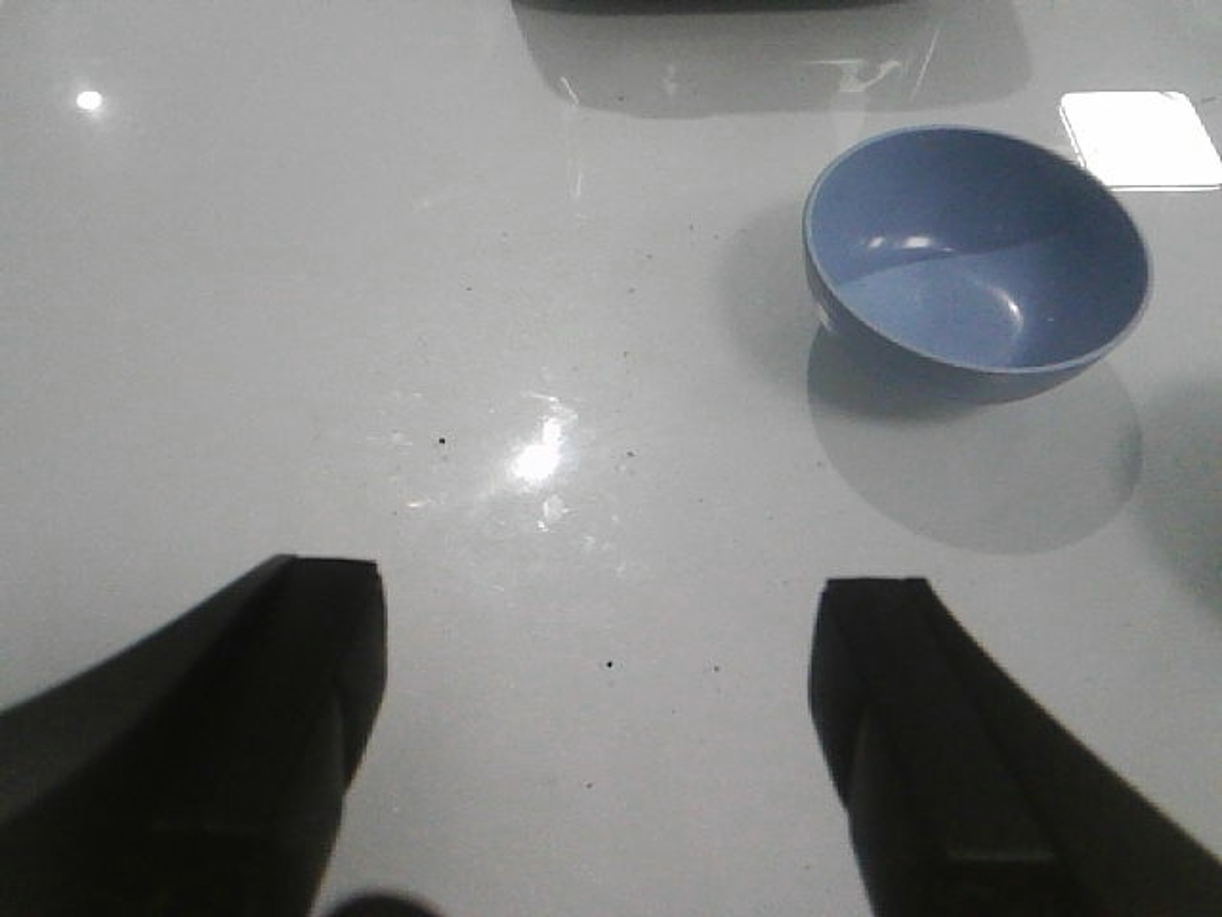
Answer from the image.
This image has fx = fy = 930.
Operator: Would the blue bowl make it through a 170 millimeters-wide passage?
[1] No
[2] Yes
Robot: [2]
